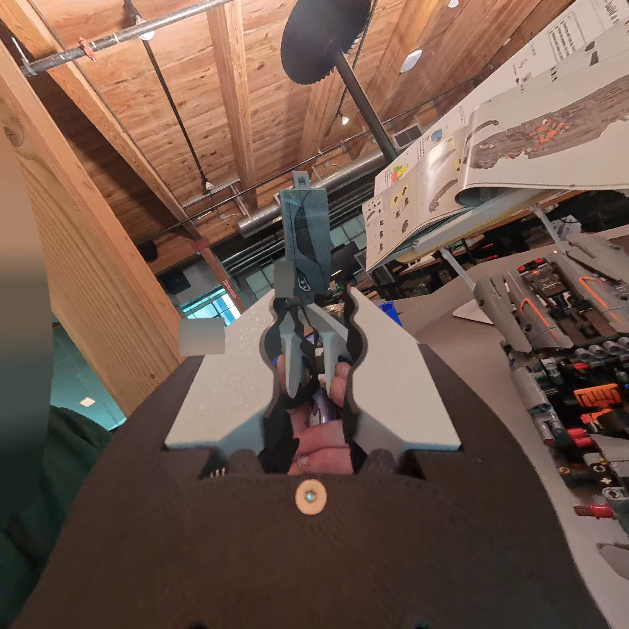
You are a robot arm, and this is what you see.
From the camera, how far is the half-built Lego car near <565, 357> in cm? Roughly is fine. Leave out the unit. 21
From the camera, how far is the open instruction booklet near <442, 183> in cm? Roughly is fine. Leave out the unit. 47
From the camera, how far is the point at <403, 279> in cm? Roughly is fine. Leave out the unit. 383
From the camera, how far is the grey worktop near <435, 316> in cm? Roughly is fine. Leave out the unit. 63
